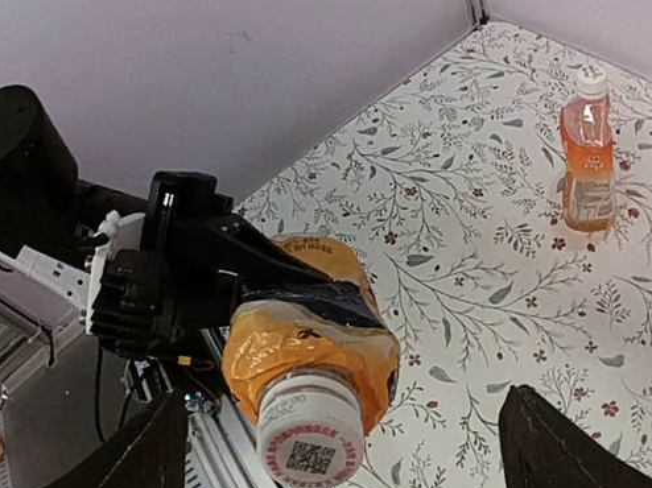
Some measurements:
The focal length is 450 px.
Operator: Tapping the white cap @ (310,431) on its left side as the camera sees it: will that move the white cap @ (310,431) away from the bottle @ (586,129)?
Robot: No
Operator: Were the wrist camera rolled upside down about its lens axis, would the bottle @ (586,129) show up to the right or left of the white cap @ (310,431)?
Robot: Left
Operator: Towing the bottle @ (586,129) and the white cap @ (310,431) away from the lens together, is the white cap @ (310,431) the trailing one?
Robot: Yes
